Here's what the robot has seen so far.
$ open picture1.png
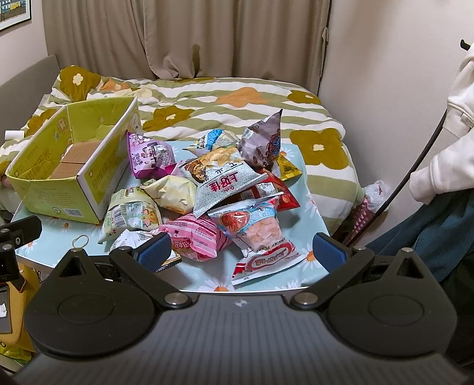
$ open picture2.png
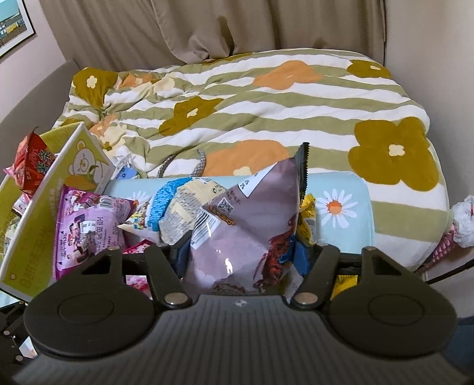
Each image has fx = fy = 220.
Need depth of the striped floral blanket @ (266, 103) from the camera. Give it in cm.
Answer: It's roughly 70.7 cm from the lens.
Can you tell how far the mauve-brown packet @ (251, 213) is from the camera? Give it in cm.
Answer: Around 11.5 cm.
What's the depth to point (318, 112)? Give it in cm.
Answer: That's 63.9 cm.
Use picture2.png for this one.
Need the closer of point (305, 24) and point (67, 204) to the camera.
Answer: Point (67, 204), I think.
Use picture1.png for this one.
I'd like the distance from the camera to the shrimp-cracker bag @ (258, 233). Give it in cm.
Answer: The shrimp-cracker bag @ (258, 233) sits about 28.6 cm away.
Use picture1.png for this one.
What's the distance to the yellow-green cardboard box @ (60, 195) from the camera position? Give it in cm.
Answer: Somewhere near 29.3 cm.
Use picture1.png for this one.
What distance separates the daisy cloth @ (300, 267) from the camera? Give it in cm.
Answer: Roughly 31.6 cm.
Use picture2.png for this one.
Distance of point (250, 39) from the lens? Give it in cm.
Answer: Estimated at 107.0 cm.
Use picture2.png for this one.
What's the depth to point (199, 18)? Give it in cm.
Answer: It's roughly 97.3 cm from the lens.
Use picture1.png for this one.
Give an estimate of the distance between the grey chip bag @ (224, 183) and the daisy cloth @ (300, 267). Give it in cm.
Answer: Around 17.2 cm, point to point.
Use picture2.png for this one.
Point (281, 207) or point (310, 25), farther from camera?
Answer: It's point (310, 25).
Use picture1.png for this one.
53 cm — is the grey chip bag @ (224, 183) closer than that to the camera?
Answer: Yes.
